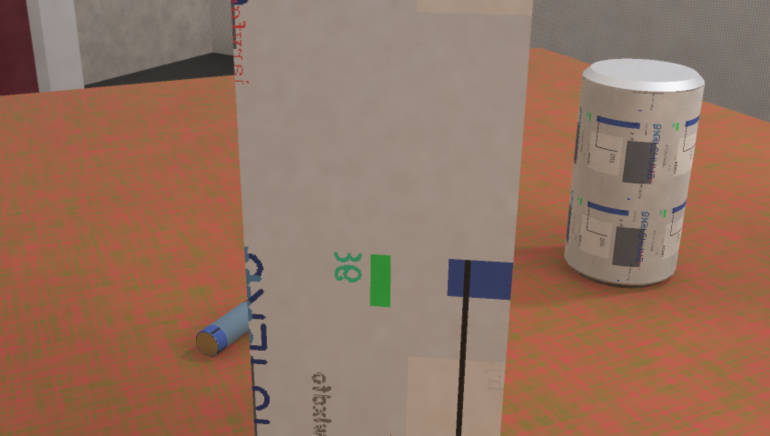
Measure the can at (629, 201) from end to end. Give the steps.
True size ≈ 13.2 cm
Edge pixels: (620, 287), (645, 59)
Apparent size = sqrt((645 - 620)^2 + (287 - 59)^2) = 229 px
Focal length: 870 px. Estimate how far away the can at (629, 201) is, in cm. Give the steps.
Distance = focal length * true size / apparent size = 870 * 13.2 / 229 = 50.1 cm
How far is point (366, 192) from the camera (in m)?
0.24
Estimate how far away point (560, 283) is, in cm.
50.8
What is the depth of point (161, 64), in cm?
415.3
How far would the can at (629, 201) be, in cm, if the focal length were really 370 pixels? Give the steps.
Distance = focal length * true size / apparent size = 370 * 13.2 / 229 = 21.3 cm
